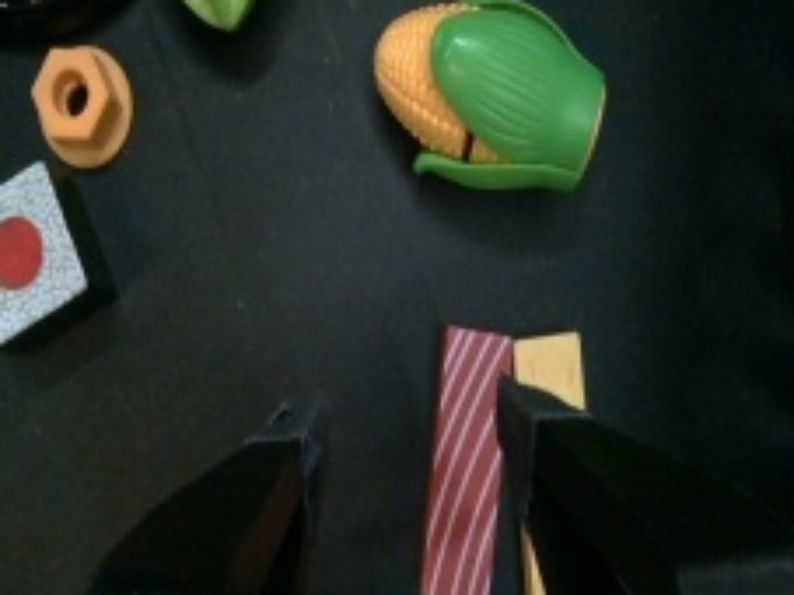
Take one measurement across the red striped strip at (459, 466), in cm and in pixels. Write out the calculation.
Actual size ≈ 2.4 cm
Edges: (430, 464), (496, 470)
Apparent size = √((496 - 430)² + (470 - 464)²) = 66 px
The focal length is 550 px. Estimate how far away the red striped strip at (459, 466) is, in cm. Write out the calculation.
Distance from the camera = focal length × actual size / apparent size = 550 × 2.4 / 66 = 20.0 cm
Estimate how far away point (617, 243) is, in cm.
21.1
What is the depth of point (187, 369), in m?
0.20
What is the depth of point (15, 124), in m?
0.20
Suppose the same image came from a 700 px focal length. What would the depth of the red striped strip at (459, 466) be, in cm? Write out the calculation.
Distance from the camera = focal length × actual size / apparent size = 700 × 2.4 / 66 = 25.5 cm
